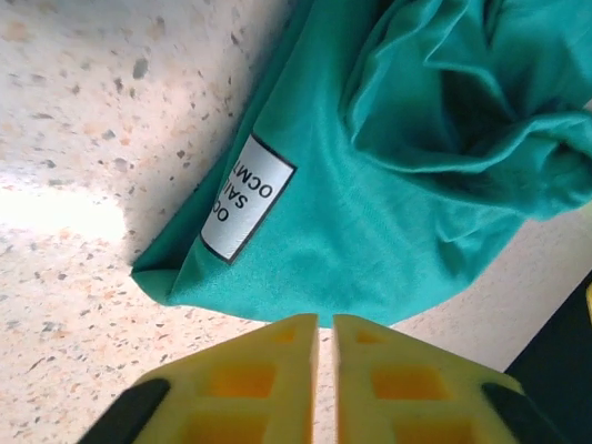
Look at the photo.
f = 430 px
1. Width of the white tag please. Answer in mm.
15
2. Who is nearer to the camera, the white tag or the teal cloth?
white tag
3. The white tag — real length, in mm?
34
